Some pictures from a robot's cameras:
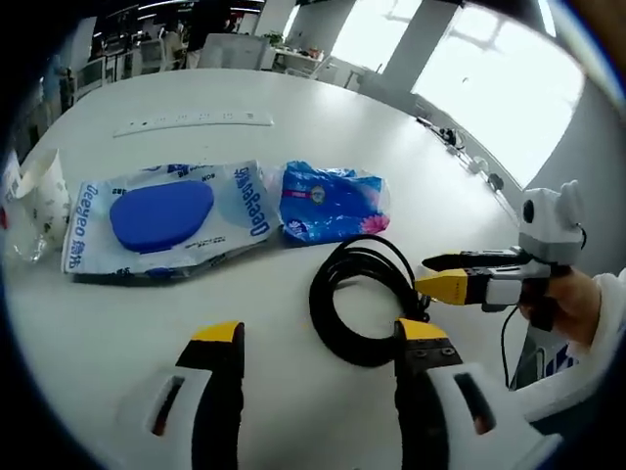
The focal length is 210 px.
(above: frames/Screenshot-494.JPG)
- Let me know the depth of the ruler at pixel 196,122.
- 25.7 centimetres from the camera.
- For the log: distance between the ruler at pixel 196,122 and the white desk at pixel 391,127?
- ~59.0 centimetres
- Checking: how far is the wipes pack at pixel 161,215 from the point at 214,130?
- Just about 18.6 centimetres.
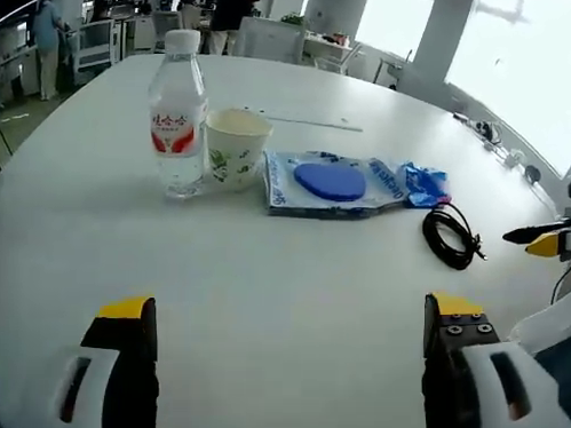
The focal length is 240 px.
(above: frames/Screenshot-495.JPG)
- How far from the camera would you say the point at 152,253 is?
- Roughly 20.5 centimetres.
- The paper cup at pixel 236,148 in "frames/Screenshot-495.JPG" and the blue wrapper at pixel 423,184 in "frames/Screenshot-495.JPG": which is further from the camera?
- The blue wrapper, it's more distant.
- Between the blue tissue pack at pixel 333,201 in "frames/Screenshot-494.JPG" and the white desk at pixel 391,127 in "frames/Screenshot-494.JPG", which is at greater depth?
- The white desk is farther.
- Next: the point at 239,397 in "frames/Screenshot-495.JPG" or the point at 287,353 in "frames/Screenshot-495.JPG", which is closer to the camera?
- That would be the point at 239,397 in "frames/Screenshot-495.JPG".
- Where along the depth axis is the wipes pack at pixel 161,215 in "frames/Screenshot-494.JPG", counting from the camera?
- 13.8 centimetres, roughly.
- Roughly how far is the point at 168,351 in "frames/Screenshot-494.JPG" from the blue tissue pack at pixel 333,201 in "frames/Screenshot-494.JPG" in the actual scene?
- About 20.5 centimetres.
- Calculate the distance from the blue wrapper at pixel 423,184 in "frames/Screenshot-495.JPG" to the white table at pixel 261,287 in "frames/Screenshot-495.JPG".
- Roughly 34.0 centimetres in a straight line.
